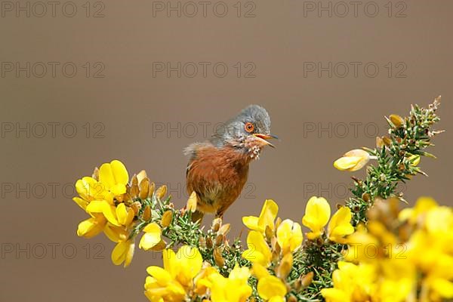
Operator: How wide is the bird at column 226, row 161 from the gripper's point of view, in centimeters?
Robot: The breadth of the bird at column 226, row 161 is about 3.8 cm.
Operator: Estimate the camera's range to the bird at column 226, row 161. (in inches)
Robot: The bird at column 226, row 161 appears at a camera distance of 19.6 in.
